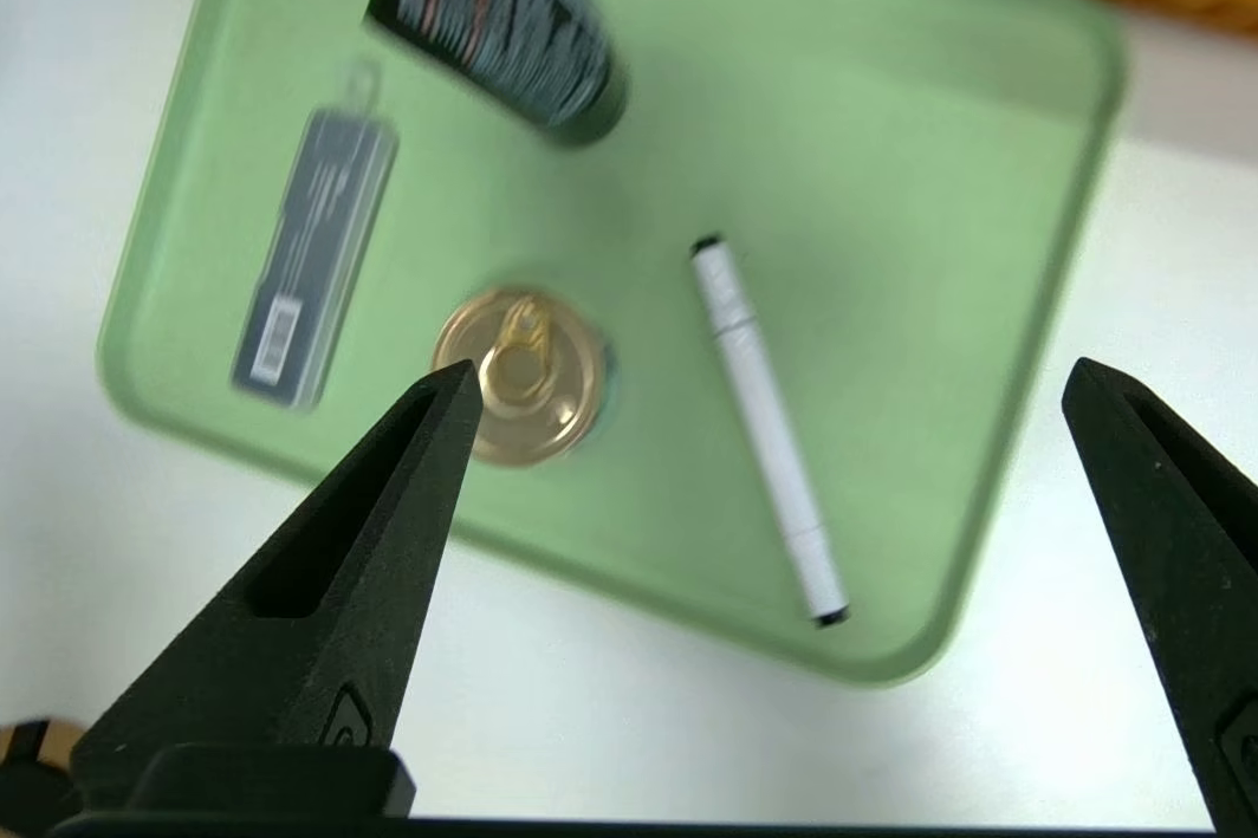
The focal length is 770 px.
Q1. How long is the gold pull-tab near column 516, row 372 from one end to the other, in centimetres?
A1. 3.9 centimetres

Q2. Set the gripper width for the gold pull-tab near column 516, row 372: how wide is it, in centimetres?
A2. 2.2 centimetres

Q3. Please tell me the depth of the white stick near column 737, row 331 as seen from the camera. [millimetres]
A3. 288 millimetres

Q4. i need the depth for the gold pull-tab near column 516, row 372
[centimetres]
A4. 28.0 centimetres

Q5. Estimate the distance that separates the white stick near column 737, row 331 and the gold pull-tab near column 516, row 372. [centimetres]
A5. 8.3 centimetres

